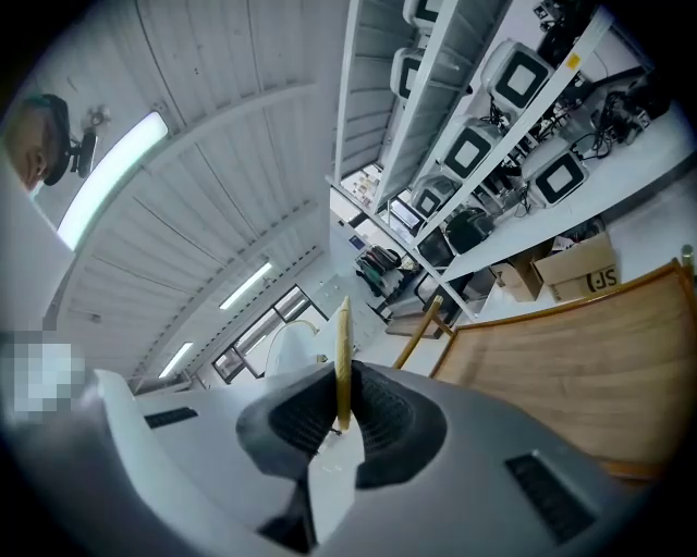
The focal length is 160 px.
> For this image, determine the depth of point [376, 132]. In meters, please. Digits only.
1.08
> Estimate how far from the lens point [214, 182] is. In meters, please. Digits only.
1.29
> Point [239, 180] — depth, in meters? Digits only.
1.51
